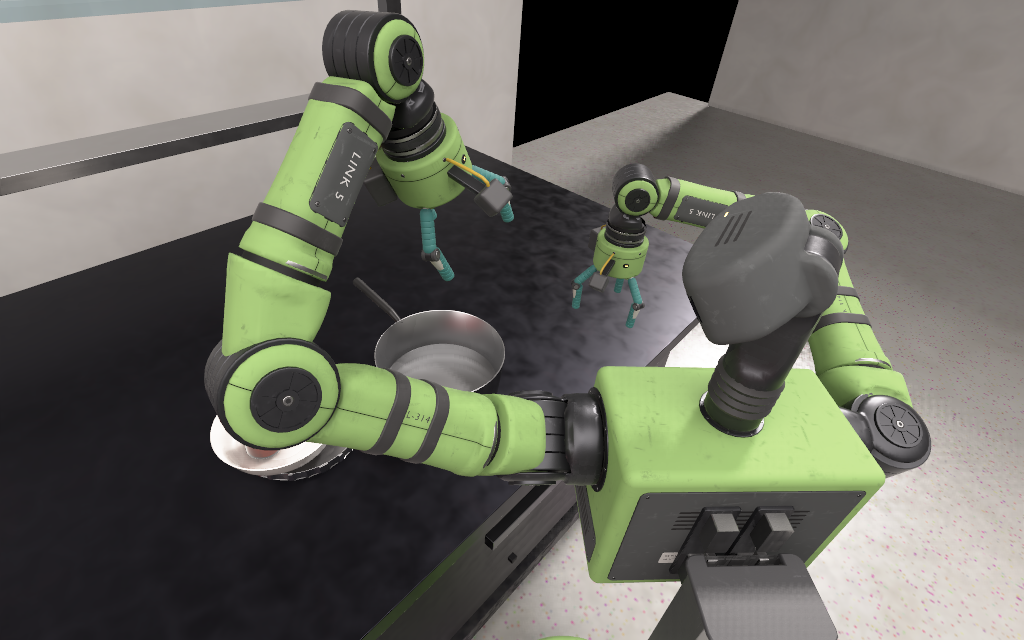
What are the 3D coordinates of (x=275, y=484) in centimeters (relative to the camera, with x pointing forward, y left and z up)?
(103.8, 47.2, -32.8)

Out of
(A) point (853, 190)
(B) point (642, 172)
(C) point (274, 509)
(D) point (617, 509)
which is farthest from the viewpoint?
(A) point (853, 190)

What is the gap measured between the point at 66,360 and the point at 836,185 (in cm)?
555.6

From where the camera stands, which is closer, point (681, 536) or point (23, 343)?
point (681, 536)

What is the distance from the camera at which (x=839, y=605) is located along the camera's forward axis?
1864 mm

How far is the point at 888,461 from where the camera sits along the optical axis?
1.959 ft

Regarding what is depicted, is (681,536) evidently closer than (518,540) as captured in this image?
Yes

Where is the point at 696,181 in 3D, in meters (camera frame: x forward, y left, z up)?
(4.652, -1.651, 1.239)

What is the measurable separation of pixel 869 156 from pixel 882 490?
455.6 centimetres

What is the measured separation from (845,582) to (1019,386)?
1876 millimetres

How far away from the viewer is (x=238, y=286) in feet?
1.247

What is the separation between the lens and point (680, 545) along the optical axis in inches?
22.80

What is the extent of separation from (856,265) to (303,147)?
423.1 centimetres

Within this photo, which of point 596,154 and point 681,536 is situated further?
point 596,154

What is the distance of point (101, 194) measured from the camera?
2.002 m

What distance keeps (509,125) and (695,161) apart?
2303 mm

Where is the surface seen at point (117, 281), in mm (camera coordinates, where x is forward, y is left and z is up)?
(1499, 1138, 111)

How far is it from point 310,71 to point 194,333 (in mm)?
1561

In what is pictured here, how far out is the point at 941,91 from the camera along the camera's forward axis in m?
4.960

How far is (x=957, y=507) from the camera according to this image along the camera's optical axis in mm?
2213

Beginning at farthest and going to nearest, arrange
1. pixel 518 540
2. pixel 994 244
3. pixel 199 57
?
pixel 994 244 → pixel 199 57 → pixel 518 540

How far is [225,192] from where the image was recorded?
235.0 centimetres

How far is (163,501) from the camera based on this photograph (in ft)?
3.263
